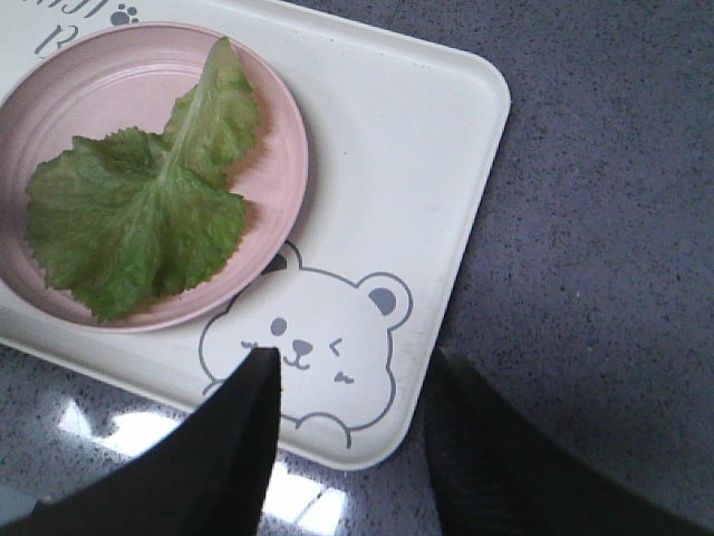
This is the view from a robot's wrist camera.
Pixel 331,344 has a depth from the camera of 0.313 m.
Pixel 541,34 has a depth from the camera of 0.376 m.
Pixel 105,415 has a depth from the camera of 0.307 m.
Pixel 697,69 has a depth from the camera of 0.365 m.
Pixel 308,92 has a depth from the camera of 0.362 m.
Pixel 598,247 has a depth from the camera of 0.325 m.
